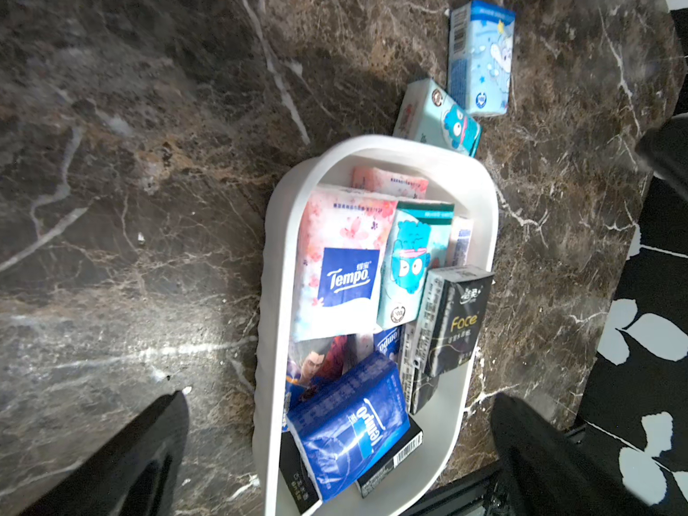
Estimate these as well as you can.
Suppose the picture is shown in a mirror. Does the white box at (459, 179) then appear on the left? Answer: yes
To approach the white box at (459, 179), should a gripper at the image's centre head right or left in the picture? Answer: right
Would pushing the light-blue cartoon pack at (480, 21) toward the gripper mean moving it rightward in the camera's view? Answer: no
If you stood facing the lens, would the blue Tempo pack at (346, 427) be on your right compared to the light-blue cartoon pack at (480, 21)? Answer: yes
